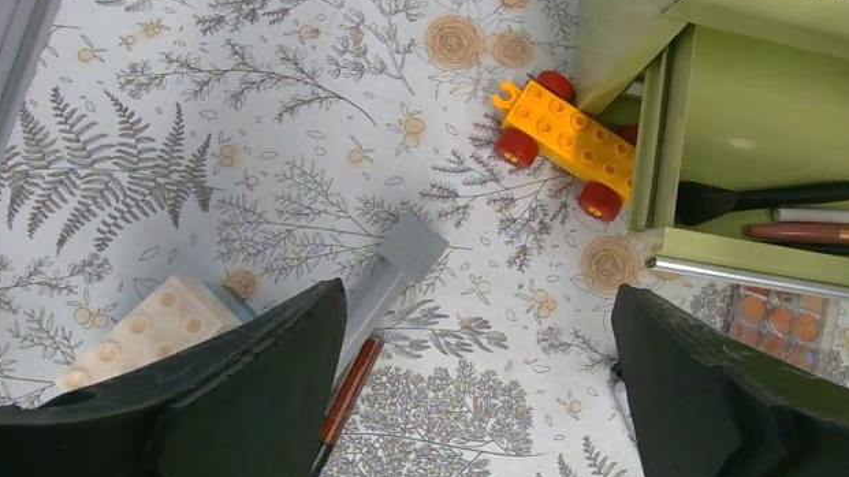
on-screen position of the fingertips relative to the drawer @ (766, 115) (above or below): below
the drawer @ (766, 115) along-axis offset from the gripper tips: 18 cm
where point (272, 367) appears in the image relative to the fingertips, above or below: below
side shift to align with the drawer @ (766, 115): right by 16 cm
